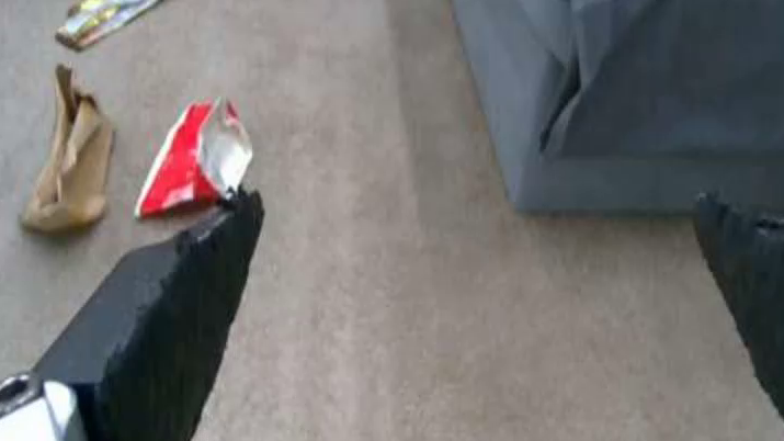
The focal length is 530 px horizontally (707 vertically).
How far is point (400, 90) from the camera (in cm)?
79.2
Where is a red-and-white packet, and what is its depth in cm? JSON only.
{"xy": [204, 157], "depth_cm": 59.8}
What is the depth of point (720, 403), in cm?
53.5
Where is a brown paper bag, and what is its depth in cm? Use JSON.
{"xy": [65, 201], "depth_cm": 52.4}
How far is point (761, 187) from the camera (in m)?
0.657
